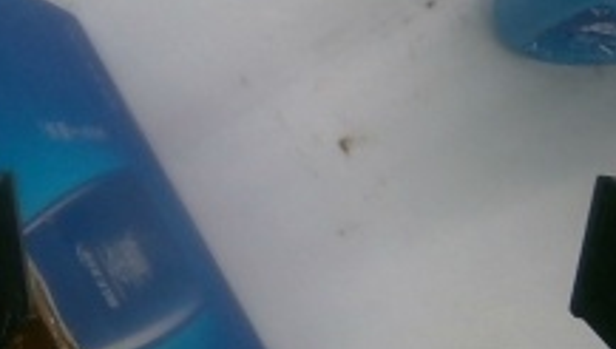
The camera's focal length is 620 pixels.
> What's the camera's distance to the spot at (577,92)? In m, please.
0.295
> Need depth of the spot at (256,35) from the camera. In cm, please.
29.9
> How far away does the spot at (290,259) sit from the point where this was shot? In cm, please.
30.5
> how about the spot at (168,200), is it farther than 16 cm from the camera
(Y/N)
Y.
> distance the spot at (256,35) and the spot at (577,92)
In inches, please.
5.9
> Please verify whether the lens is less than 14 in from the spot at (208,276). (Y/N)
Y.
